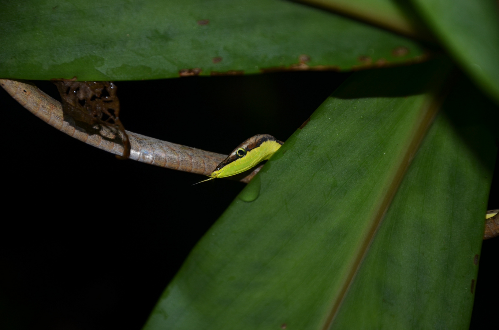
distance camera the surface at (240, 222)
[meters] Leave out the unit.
0.080
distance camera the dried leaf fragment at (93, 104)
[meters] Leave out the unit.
0.091
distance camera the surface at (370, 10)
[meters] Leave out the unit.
0.070
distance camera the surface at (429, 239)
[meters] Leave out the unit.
0.087
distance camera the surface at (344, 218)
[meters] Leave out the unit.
0.085
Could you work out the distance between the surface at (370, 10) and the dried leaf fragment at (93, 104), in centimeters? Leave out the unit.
6.9
